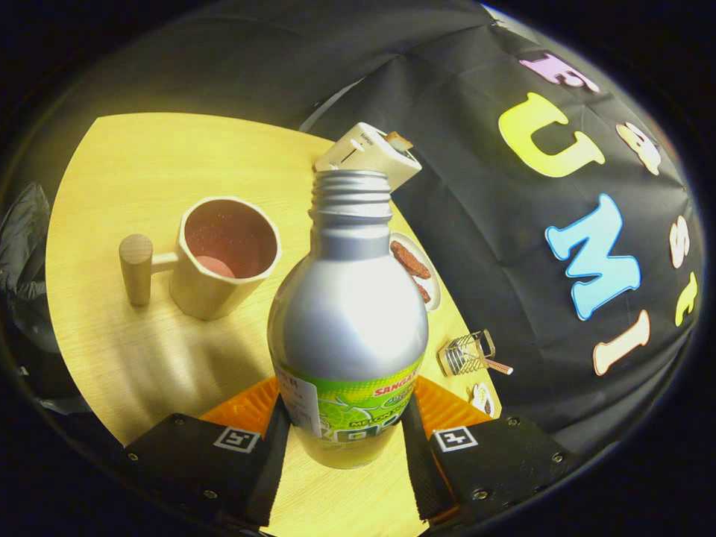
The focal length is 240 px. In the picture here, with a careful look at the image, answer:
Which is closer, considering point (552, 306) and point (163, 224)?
point (163, 224)

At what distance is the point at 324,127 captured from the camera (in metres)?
0.90

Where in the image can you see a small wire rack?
(468, 352)

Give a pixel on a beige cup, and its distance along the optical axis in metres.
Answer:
(221, 257), 0.232 metres

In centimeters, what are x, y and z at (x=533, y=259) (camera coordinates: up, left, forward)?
(3.3, -48.8, 55.0)

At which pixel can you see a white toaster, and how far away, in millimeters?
(371, 153), 412 millimeters

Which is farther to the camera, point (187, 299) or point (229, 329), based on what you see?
point (229, 329)

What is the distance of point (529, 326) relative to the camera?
1.875 ft

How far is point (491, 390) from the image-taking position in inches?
20.54

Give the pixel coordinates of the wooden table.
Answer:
[124,186]

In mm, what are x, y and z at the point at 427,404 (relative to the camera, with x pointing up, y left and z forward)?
(-75, -35, 97)

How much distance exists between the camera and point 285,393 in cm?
8.9

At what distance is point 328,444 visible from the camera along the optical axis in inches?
3.68

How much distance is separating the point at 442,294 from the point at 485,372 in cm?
26.8

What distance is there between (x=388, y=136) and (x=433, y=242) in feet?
1.27

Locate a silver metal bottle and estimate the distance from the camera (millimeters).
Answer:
[348,313], 73 millimeters

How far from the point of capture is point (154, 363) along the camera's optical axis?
14.7cm

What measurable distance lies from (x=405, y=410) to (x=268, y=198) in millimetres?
382

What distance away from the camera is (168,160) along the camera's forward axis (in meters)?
0.27

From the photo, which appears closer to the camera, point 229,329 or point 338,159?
point 229,329

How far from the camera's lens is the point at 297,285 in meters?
0.08

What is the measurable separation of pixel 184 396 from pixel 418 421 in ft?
0.66
